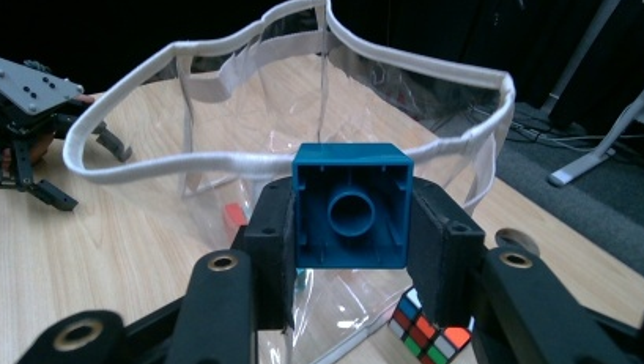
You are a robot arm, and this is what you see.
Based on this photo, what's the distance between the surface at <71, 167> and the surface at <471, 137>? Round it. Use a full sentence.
Measured in 3D, the distance from the surface at <71, 167> to the surface at <471, 137> is 21 cm.

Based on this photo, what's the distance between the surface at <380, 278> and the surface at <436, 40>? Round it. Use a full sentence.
Measured in 3D, the distance from the surface at <380, 278> to the surface at <436, 40> is 146 cm.

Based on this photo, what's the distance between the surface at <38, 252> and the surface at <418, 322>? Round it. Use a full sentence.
Measured in 3D, the distance from the surface at <38, 252> to the surface at <418, 322> is 36 cm.

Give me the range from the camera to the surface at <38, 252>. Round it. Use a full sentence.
The distance between the lens and the surface at <38, 252> is 33 cm.

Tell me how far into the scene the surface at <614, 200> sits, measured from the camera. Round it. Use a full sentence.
The camera sees the surface at <614, 200> at a depth of 146 cm.

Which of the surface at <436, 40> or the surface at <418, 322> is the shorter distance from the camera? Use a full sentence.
Between the surface at <436, 40> and the surface at <418, 322>, the lens is nearest to the surface at <418, 322>.

